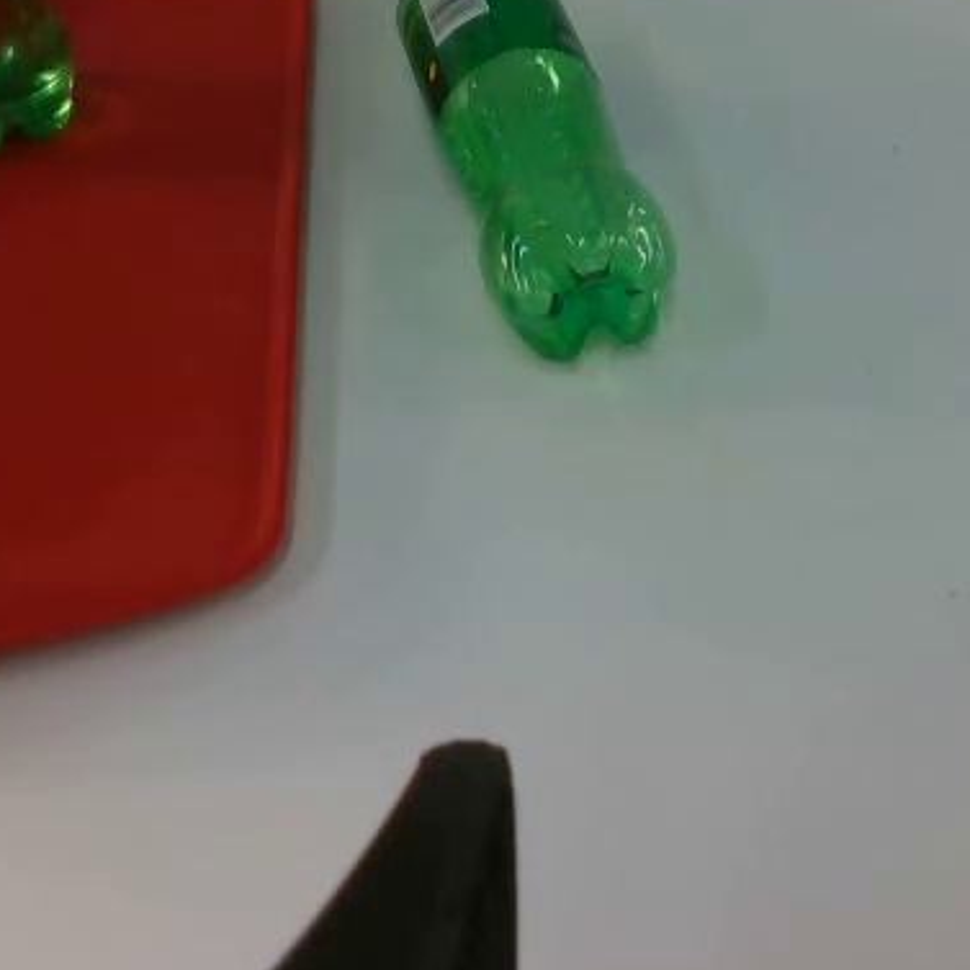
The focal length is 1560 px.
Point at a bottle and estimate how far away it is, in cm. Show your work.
Pixel: (575, 235)
Endpoints: (446, 149), (595, 79)
Span in pixels = sqrt((595 - 446)^2 + (149 - 79)^2) = 165 px
Physical span ≈ 5.6 cm
Distance from the camera = focal length * physical span / span in pixels = 1560 * 5.6 / 165 = 52.9 cm
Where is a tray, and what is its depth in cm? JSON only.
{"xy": [32, 348], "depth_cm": 52.7}
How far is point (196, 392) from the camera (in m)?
0.512
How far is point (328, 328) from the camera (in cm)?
53.1
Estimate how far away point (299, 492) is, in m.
0.486
